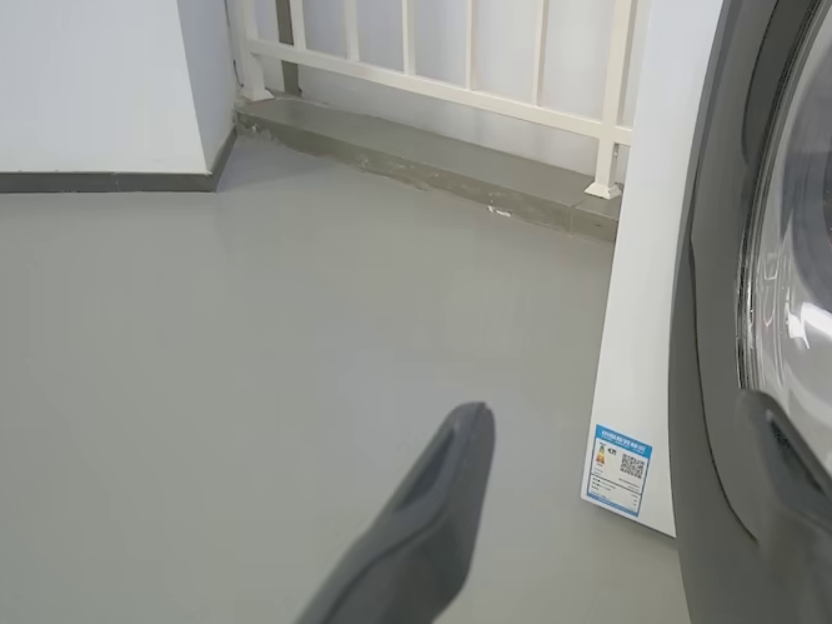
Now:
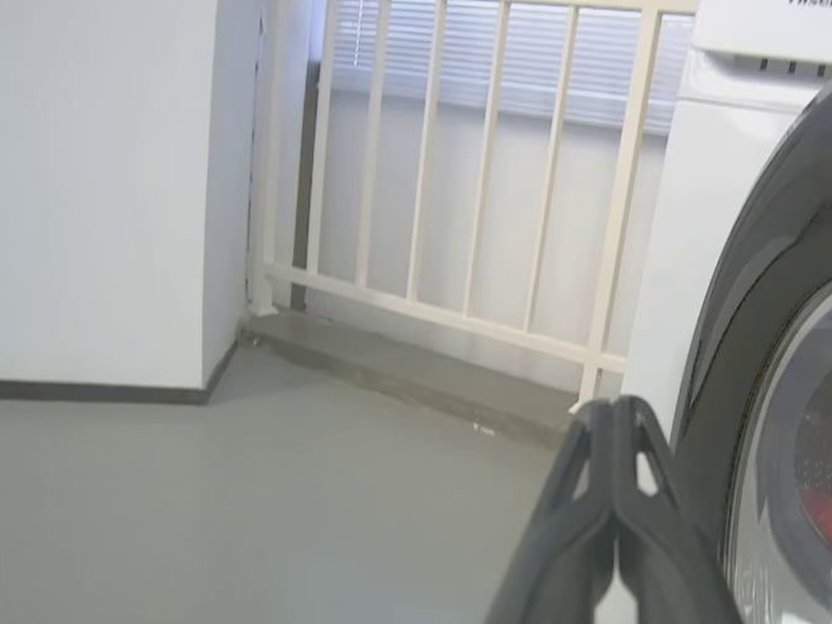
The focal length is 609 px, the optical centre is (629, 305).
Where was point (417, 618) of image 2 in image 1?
[446, 373]
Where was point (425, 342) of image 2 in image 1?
[429, 123]
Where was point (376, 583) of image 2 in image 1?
[405, 344]
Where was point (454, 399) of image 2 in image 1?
[464, 181]
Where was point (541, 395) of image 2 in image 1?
[555, 176]
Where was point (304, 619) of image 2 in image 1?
[340, 374]
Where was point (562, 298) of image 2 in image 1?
[570, 67]
